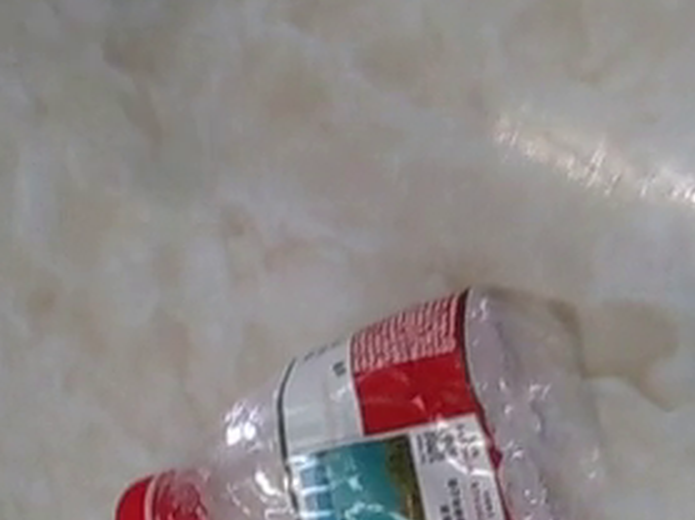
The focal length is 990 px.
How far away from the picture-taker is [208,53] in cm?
36.9

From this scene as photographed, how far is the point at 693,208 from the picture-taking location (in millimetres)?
267

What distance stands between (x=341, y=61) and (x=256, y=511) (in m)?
0.16

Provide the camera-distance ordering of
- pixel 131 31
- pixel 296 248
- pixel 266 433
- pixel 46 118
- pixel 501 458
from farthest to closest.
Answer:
1. pixel 46 118
2. pixel 131 31
3. pixel 296 248
4. pixel 266 433
5. pixel 501 458

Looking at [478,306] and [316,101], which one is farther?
[316,101]

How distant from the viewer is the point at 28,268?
1.435 ft

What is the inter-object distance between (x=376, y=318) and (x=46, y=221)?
0.571 ft

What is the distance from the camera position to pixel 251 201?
0.36 meters

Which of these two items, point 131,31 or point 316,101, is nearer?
point 316,101

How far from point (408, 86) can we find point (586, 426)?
0.12 meters

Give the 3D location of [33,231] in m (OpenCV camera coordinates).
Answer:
(-0.137, -0.013, 0.435)

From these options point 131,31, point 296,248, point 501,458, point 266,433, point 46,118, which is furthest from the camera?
point 46,118

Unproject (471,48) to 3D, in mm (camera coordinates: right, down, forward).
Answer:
(39, -66, 304)

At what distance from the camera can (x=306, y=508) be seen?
0.29 m

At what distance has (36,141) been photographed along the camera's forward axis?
1.413 feet

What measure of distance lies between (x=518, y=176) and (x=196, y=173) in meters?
0.14

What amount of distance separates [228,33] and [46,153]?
113 millimetres

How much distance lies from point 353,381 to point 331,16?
0.13 meters

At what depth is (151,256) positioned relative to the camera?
0.39 metres

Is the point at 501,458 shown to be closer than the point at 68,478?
Yes

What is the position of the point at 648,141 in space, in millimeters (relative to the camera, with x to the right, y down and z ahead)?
(85, -34, 273)

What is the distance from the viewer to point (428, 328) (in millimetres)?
291

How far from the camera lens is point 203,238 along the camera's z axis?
375 millimetres
